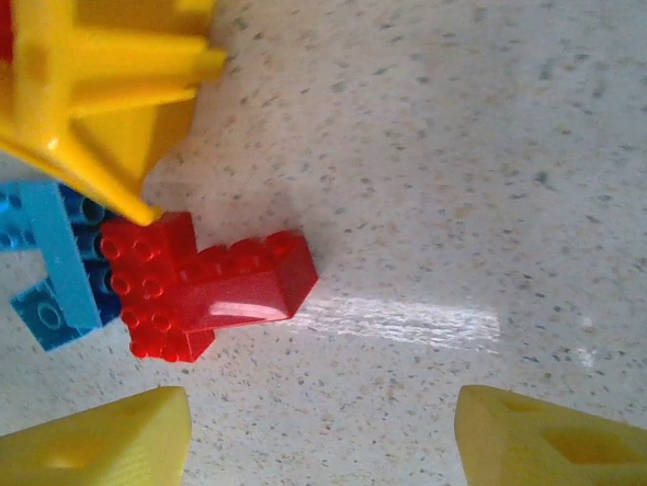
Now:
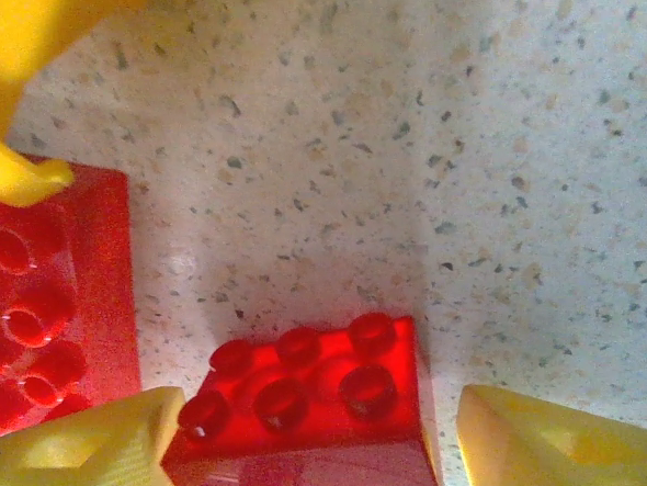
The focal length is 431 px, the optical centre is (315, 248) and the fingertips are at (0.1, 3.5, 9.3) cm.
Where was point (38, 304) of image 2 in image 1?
[156, 274]
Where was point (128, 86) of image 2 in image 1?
[185, 171]
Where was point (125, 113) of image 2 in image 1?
[186, 183]
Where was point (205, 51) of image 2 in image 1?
[213, 150]
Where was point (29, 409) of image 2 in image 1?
[157, 333]
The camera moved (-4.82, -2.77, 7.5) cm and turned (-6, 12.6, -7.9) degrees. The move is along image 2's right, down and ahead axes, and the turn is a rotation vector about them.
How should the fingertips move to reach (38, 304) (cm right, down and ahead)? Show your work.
Same point in image 1: (156, 274)
Lens distortion: small
Without the rotation = (156, 274) rotated by (6, -12.6, 7.9) degrees = (37, 197)
Shift in y = 197 - 304 = -107 px
Pixels from centre = 197 - 248 = -51 px
Depth = (focal length · move down - pixels from centre · move ahead) / shift = (431 · (-2.77) - (-51) · 7.5) / (-107) = (-1193.87 - (-382.5)) / (-107) = -811.37 / (-107) = 7.6 cm
Right of the camera = (x - centre x) · depth / focal length = (38 - 315) · 7.6 / 431 = -4.9 cm
Down from the camera = (y - centre y) · depth / focal length = (304 - 248) · 7.6 / 431 = 1.0 cm
From the fingertips = (right, down, depth) - fingertips = (-4.9, 1.0, 7.6) - (0.1, 3.5, 9.3) = (-5.0, -2.5, -1.7) cm
Between the fingers? no
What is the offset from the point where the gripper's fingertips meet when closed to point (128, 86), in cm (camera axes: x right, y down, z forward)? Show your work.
Same point in image 1: (185, 171)
Lens distortion: small
Without the rotation = (185, 171) rotated by (6, -12.6, 7.9) degrees = (84, 87)
Shift in x = 84 - 128 = -44 px
Pixels from centre = 84 - 315 = -231 px
Depth = (focal length · move right - pixels from centre · move ahead) / shift = (431 · (-4.82) - (-231) · 7.5) / (-44) = (-2077.42 - (-1732.5)) / (-44) = -344.92 / (-44) = 7.8 cm
Right of the camera = (x - centre x) · depth / focal length = (128 - 315) · 7.8 / 431 = -3.4 cm
Down from the camera = (y - centre y) · depth / focal length = (86 - 248) · 7.8 / 431 = -2.9 cm
From the fingertips = (right, down, depth) - fingertips = (-3.4, -2.9, 7.8) - (0.1, 3.5, 9.3) = (-3.5, -6.4, -1.5) cm
Between the fingers? no
